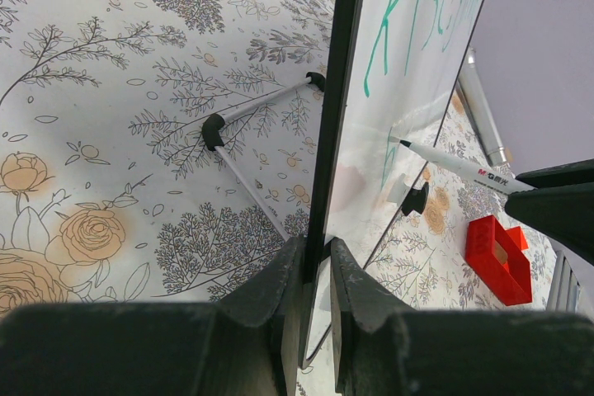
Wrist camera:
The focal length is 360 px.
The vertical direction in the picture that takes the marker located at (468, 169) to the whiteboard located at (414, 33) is up.
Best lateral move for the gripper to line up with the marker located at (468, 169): right.
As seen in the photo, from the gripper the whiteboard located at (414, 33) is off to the right.
